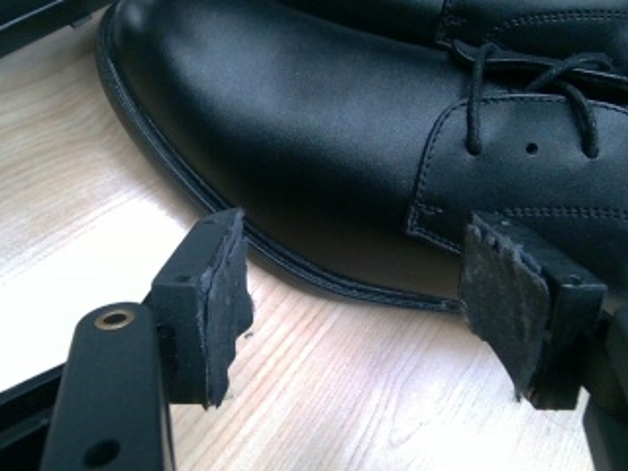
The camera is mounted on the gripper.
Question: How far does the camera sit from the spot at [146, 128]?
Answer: It's 6.7 in away.

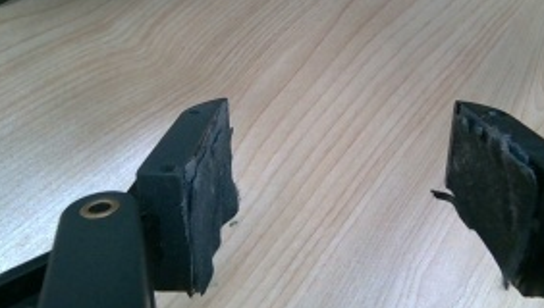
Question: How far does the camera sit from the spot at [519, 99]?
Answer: It's 9.6 in away.

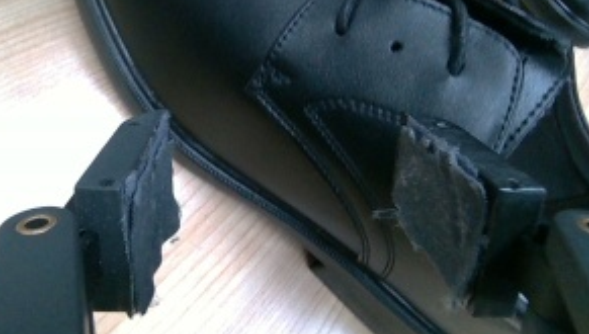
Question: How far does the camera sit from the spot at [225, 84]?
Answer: It's 5.7 in away.

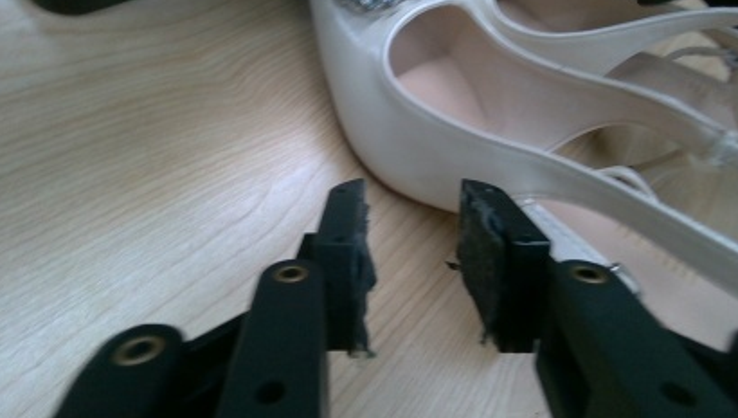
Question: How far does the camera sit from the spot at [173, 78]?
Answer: It's 6.0 in away.

